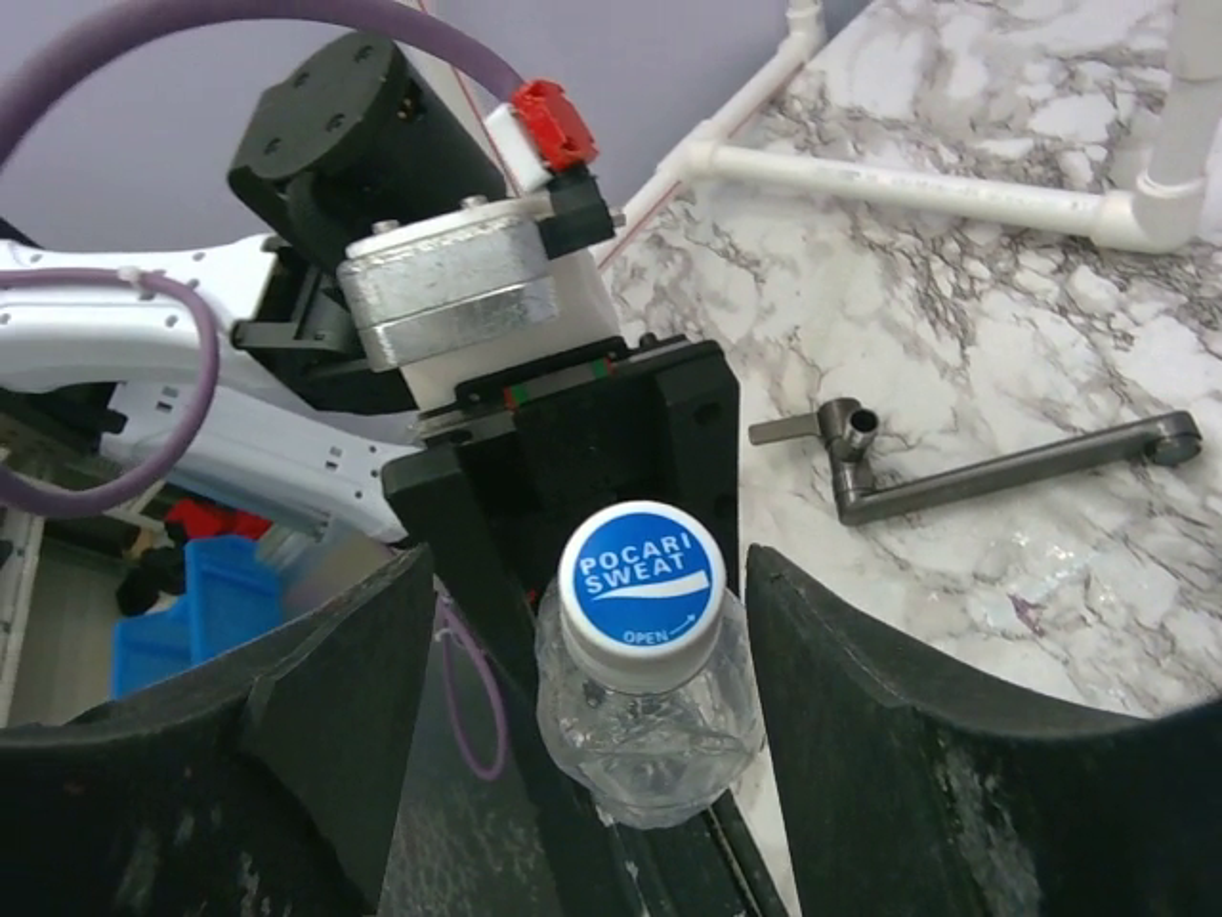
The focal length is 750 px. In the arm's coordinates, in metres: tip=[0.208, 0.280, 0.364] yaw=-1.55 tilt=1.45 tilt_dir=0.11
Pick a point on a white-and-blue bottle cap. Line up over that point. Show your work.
White-and-blue bottle cap: at (642, 568)
Spot straight below the gripper: (983, 781)
Gap right in the picture ≈ 0.018 m (measured in the arm's xy plane; from this camera angle, the point appears left of the landing spot)
Gap up in the picture ≈ -0.009 m (measured in the arm's xy plane; from this camera angle, the point appears above the landing spot)
Picture right, in the arm's axes = (cos(yaw), sin(yaw)) = (cos(-1.55), sin(-1.55)) = (0.021, -1.000)
Picture up, in the arm's axes = (-sin(yaw), cos(yaw)) = (1.000, 0.021)
Move = gap right × picture right + gap up × picture up = 0.018 × (0.021, -1.000) + (-0.009) × (1.000, 0.021) = (-0.009, -0.018) m
New position = tip + move = (0.208, 0.280) + (-0.009, -0.018) = (0.199, 0.262) m
Distance to move = √((-0.009)² + (-0.018)²) = 0.02012 m
Already lined up (within 0.02 m)? 0.02012 ≥ 0.02, so no
